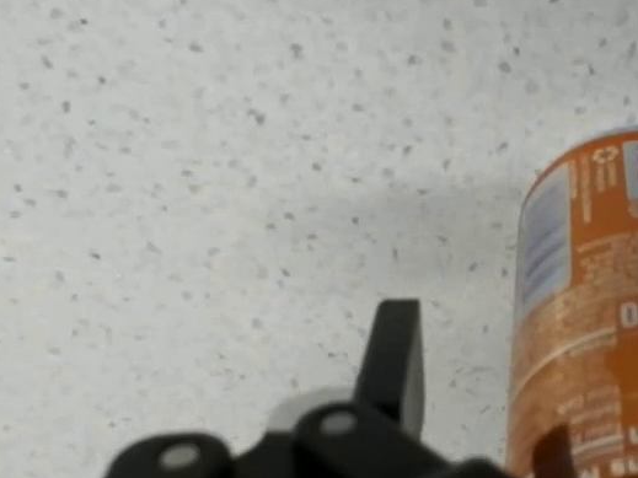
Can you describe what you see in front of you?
I see a pale surface covered in small grey speckles, with an orange can partly in view on the right. Part of my black gripper shows at the bottom. The rest of the surface looks empty.
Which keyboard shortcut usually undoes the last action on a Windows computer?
Ctrl+Z
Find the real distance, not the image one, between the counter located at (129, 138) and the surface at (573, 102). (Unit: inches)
Approximately 4.1 inches.
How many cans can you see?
I can see one can.
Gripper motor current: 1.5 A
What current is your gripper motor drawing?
My gripper motor is drawing 1.5 A.
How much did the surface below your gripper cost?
I can't tell from a photo.
